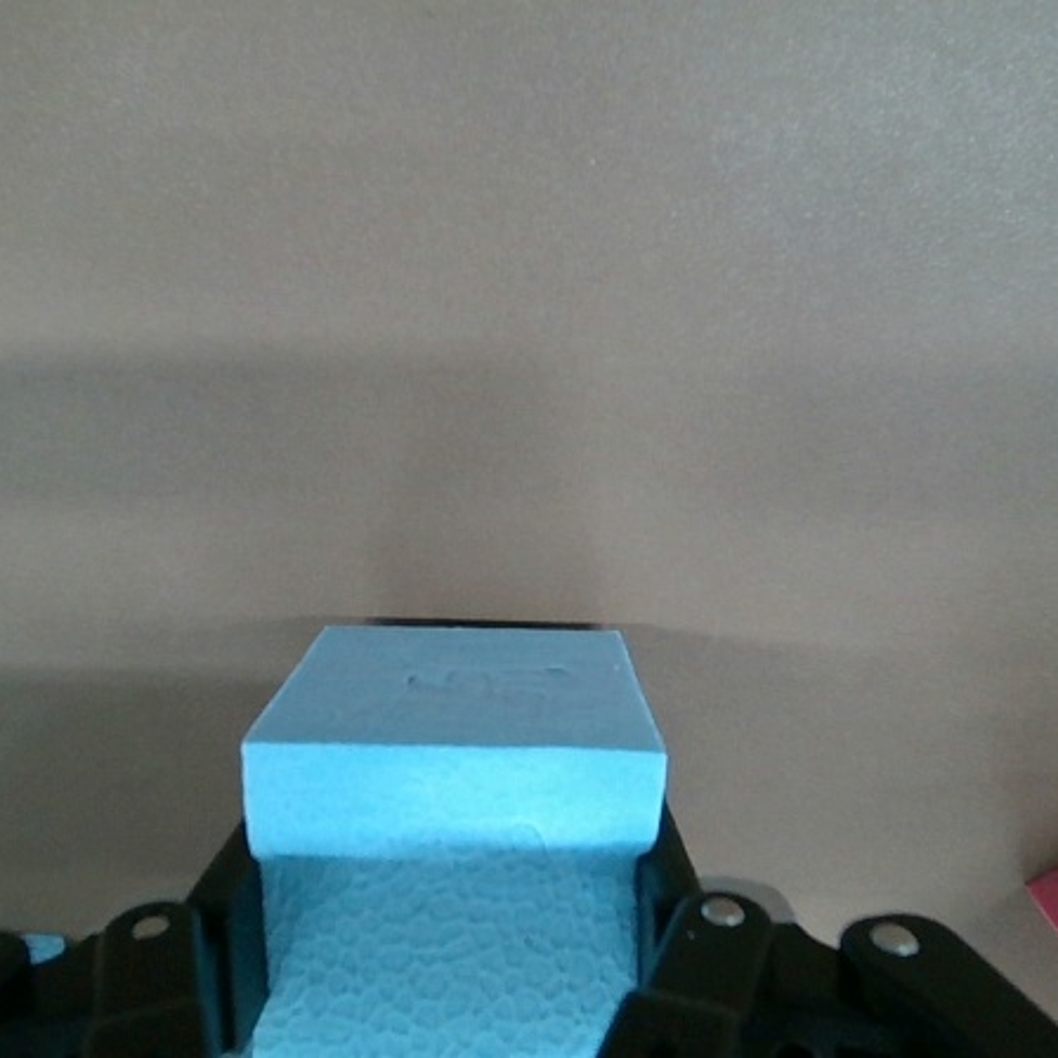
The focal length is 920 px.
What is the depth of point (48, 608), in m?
0.195
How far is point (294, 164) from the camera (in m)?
0.171
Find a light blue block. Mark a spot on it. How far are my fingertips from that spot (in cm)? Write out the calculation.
Where the fingertips would meet: pixel (460, 827), depth: about 16.4 cm
Light blue block: pixel (407, 740), depth: about 12.7 cm
Ahead = object depth - fingertip depth = 12.7 - 16.4 = -3.7 cm
Right of the fingertips: about -0.5 cm
Down from the fingertips: about -2.6 cm
Total distance = sqrt(ahead^2 + right^2 + down^2) = sqrt((-3.7)^2 + (-0.5)^2 + (-2.6)^2) = 4.5 cm
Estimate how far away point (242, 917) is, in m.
0.124
